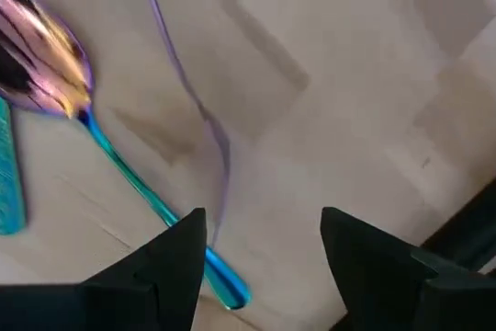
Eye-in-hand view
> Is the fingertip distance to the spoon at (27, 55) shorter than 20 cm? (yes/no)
yes
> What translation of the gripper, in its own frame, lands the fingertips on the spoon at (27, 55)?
10.2 cm left, 5.6 cm up, 4.2 cm forward
